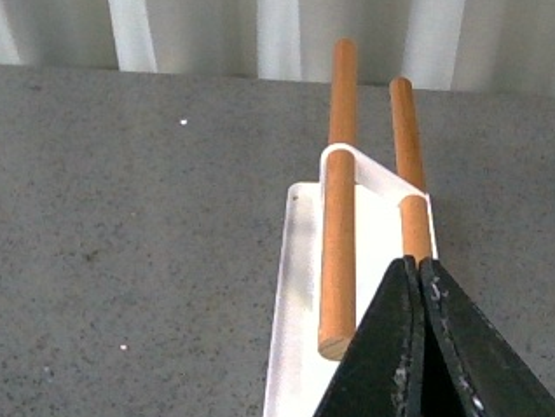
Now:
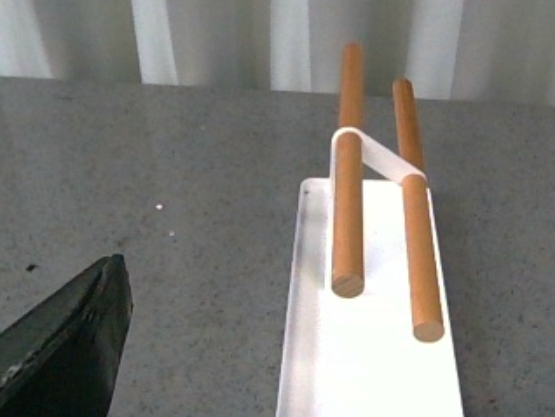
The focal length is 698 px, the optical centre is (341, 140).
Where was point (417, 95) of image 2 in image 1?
[417, 88]
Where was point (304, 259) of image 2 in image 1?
[291, 276]
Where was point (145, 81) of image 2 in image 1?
[122, 68]
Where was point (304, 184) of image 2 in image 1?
[292, 189]
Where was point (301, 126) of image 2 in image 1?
[290, 120]
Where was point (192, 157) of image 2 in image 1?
[171, 157]
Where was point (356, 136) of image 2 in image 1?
[349, 154]
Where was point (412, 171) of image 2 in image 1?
[411, 192]
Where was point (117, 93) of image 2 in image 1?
[92, 82]
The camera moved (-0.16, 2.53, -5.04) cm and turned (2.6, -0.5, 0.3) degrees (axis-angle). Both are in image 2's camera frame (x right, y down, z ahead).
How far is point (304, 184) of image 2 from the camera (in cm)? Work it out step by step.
Same point in image 1: (292, 189)
Lens distortion: small
Corrected for the turn = (292, 189) rotated by (-2.6, 0.5, -0.3) degrees = (298, 221)
Shift in y = 221 - 184 = 37 px
Pixels from centre = 221 - 140 = 81 px
Depth = (focal length * move down - pixels from centre * move ahead) / shift = (698 * 2.53 - 81 * (-5.04)) / 37 = (1765.94 - (-408.24)) / 37 = 2174.18 / 37 = 58.8 cm
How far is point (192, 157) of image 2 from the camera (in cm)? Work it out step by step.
Same point in image 1: (171, 157)
Lens distortion: small
Corrected for the turn = (171, 157) rotated by (-2.6, 0.5, -0.3) degrees = (177, 190)
Shift in y = 190 - 157 = 33 px
Pixels from centre = 190 - 140 = 50 px
Depth = (focal length * move down - pixels from centre * move ahead) / shift = (698 * 2.53 - 50 * (-5.04)) / 33 = (1765.94 - (-252)) / 33 = 2017.94 / 33 = 61.1 cm
